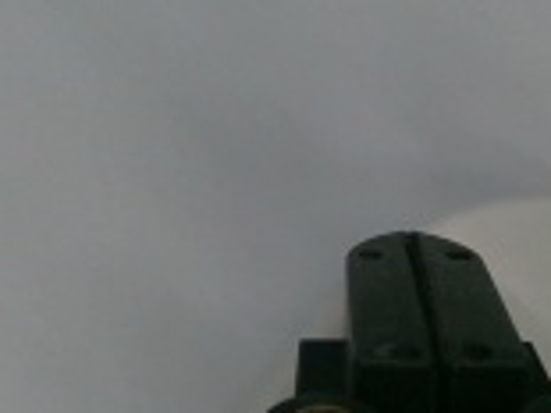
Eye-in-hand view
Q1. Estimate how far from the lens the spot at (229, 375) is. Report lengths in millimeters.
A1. Approx. 143 mm

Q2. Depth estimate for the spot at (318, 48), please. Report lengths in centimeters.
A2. Approx. 16.7 cm

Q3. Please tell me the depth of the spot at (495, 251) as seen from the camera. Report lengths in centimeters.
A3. Approx. 13.0 cm

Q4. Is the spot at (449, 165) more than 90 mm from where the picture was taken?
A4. Yep

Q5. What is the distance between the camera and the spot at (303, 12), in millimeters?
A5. Approx. 168 mm

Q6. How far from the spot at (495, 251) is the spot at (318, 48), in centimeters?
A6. Approx. 6.2 cm

